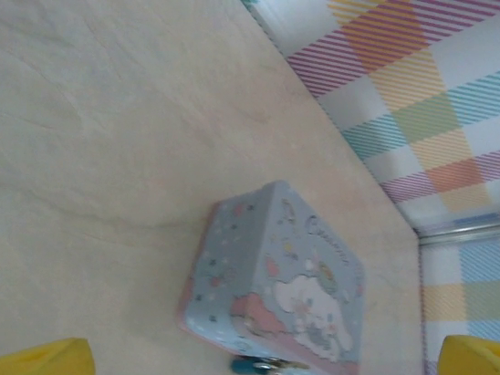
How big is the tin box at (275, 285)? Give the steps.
True size: about 15.6 cm
Endpoints: (266, 371), (287, 184)
Apparent size = sqrt((287 - 266)^2 + (371 - 184)^2) = 188 px
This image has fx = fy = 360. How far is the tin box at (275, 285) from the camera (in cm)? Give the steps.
Distance = focal length * true size / apparent size = 360 * 15.6 / 188 = 29.9 cm
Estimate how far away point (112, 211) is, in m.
0.256
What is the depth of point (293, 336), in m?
0.270
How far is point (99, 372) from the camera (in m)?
0.227
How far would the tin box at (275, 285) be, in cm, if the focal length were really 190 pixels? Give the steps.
Distance = focal length * true size / apparent size = 190 * 15.6 / 188 = 15.8 cm
